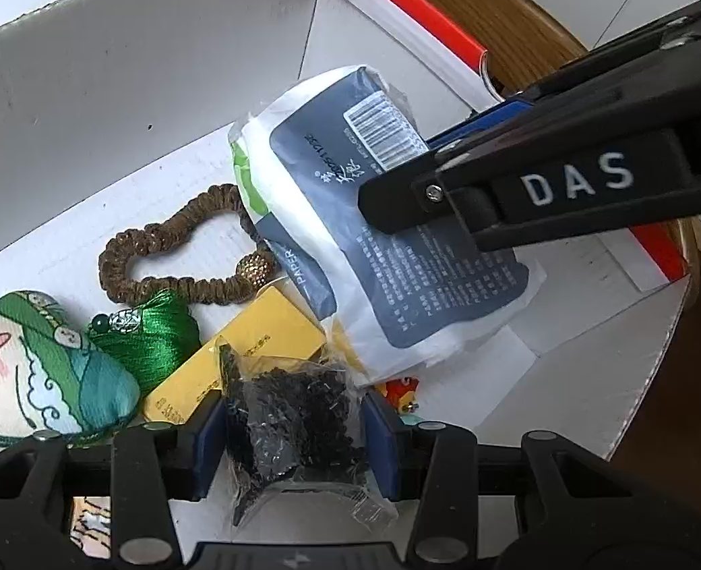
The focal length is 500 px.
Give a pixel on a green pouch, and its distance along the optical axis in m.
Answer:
(29, 365), 0.136 m

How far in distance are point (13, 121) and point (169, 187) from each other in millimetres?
91

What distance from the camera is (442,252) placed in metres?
0.146

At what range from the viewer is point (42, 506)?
0.199 ft

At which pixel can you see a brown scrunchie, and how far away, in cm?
[178,250], 22.2 cm

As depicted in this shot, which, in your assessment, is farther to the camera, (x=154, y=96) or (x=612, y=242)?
(x=154, y=96)

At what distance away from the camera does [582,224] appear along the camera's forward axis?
0.079 metres

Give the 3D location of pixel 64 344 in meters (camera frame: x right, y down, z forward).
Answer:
(-0.094, 0.020, 0.148)

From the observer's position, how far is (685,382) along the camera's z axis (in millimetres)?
1299

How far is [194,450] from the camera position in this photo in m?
0.101

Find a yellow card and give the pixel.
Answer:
(238,357)

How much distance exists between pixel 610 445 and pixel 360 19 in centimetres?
19.7

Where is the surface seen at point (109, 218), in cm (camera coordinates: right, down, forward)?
(-11.3, -3.2, 21.9)

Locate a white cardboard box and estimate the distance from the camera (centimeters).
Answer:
[44,102], 15.9 centimeters

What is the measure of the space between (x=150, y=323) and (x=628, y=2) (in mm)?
1662

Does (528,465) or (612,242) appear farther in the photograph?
(612,242)

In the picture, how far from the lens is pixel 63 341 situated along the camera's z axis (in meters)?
0.149

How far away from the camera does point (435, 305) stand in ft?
0.494

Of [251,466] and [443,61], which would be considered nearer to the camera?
[251,466]

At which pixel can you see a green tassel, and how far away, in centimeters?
[151, 331], 18.0 centimeters

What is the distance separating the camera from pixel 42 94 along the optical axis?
6.11 inches
